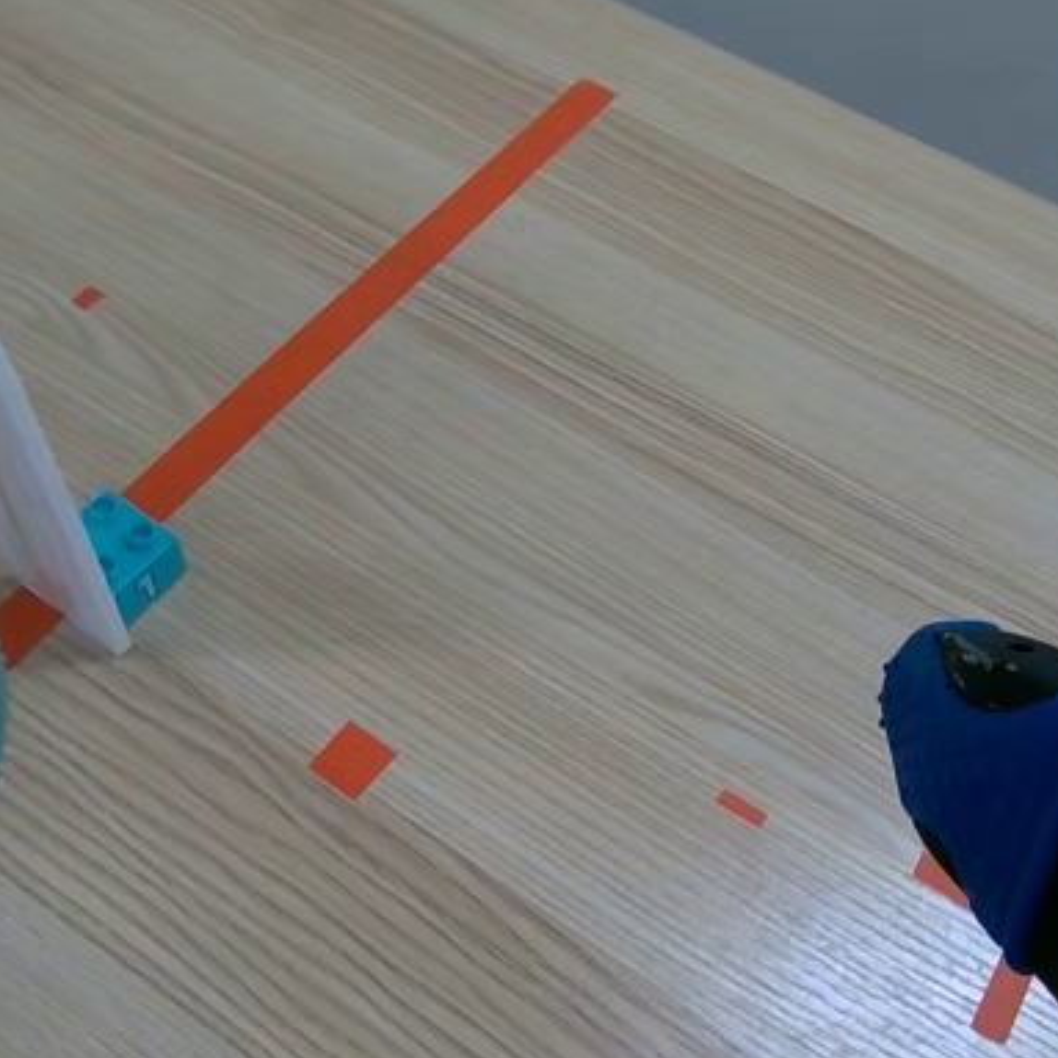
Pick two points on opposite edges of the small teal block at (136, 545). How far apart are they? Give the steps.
True size: about 3.6 cm
Edge pixels: (115, 494), (159, 599)
Size in pixels = sqrt((159 - 115)^2 + (599 - 494)^2) = 114 px
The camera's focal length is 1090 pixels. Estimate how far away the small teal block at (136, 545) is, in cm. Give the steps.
Depth = focal length * true size / size in pixels = 1090 * 3.6 / 114 = 34.4 cm
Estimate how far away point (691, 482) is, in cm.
39.1
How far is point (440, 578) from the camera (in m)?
0.363
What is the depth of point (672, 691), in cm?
35.0
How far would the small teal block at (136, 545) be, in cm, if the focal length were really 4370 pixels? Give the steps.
Depth = focal length * true size / size in pixels = 4370 * 3.6 / 114 = 138.0 cm
